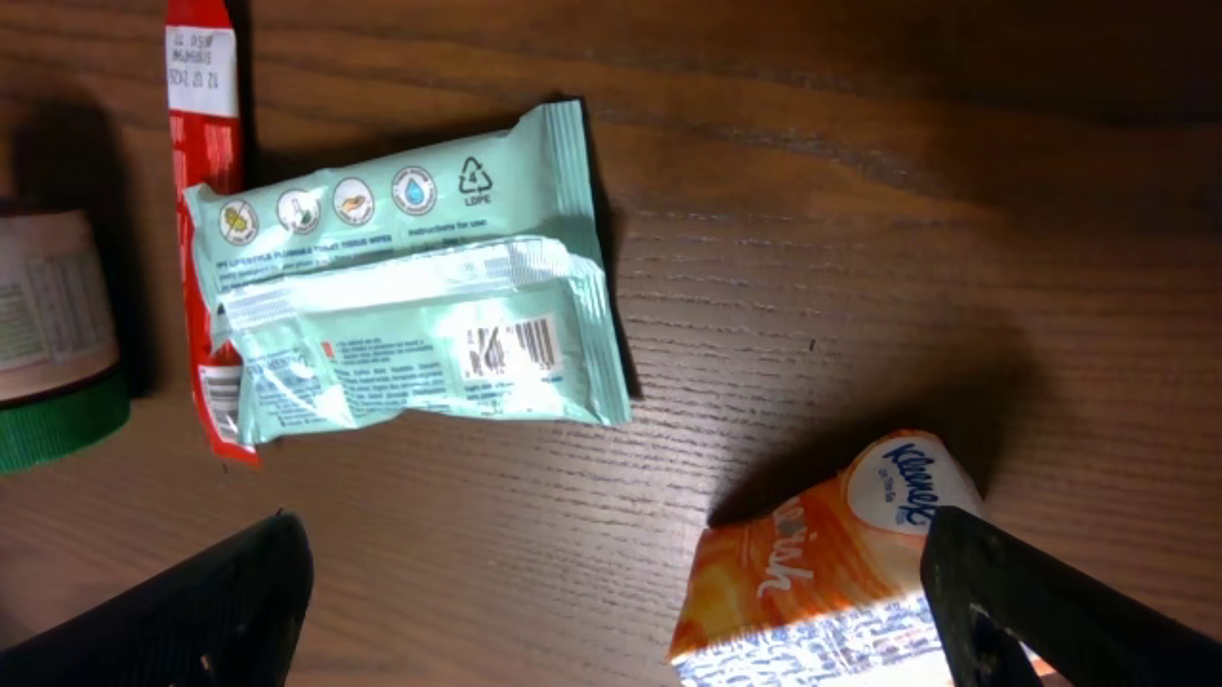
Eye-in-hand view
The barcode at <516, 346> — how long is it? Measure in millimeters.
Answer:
26 millimeters end to end.
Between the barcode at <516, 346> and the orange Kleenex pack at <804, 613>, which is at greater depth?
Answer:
It's the barcode.
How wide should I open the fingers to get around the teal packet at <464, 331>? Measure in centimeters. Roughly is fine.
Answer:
Roughly 4 centimeters.
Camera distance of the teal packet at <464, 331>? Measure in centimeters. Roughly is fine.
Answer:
Looks like 17 centimeters.
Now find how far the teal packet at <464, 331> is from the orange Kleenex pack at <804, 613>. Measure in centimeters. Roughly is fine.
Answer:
Close to 11 centimeters.
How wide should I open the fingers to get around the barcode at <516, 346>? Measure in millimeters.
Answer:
14 millimeters, roughly.
